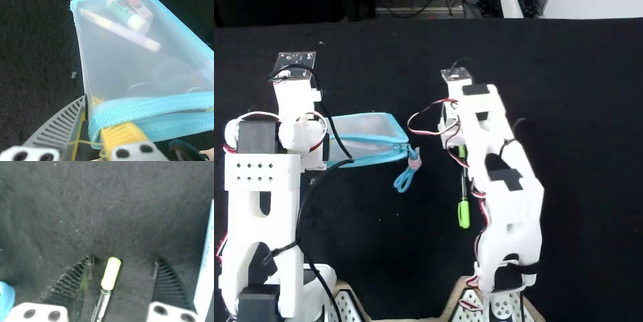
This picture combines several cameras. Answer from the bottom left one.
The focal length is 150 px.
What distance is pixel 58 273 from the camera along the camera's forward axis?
12.7 cm

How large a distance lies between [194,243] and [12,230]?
0.440 feet

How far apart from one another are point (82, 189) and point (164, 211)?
0.06 metres

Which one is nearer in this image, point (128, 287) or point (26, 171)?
point (26, 171)

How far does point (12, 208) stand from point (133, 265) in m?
0.10

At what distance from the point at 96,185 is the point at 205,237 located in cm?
8.5

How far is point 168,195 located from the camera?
3.82 inches

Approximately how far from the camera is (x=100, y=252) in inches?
4.60

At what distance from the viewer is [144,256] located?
116mm

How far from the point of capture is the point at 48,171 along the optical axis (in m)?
0.09

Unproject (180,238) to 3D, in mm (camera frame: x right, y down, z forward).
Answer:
(51, -2, 109)

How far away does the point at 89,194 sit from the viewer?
0.10m

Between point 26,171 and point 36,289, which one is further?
point 36,289

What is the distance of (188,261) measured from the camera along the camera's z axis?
0.12m

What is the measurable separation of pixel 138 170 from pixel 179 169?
0.03m

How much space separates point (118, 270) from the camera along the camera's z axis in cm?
12.4

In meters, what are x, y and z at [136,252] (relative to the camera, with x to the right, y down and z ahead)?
(0.021, 0.008, 0.115)

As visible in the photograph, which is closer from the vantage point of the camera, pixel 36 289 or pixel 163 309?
pixel 163 309

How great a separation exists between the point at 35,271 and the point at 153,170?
0.12 meters

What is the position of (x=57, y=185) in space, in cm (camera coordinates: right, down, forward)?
(-3.3, -3.6, 9.7)

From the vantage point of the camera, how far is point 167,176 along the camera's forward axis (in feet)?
0.30
